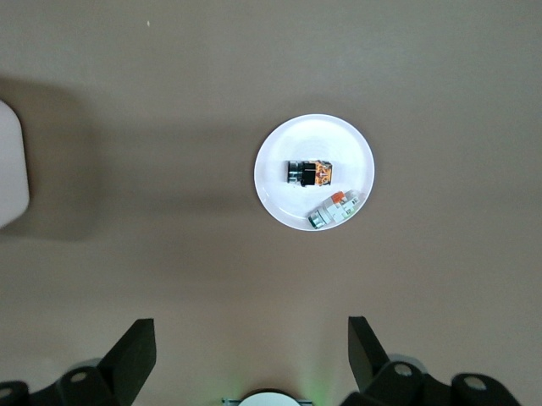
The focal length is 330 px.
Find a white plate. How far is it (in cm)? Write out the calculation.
Position in the image: (323, 137)
Endpoints: (270, 213), (357, 130)
Size in pixels = √((357 - 270)² + (213 - 130)²) = 120 px
Actual size ≈ 18.5 cm
Distance from the camera = focal length · actual size / size in pixels = 330 · 18.5 / 120 = 50.9 cm
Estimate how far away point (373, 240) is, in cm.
55.7
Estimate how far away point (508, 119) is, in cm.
48.8
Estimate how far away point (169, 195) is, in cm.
53.7
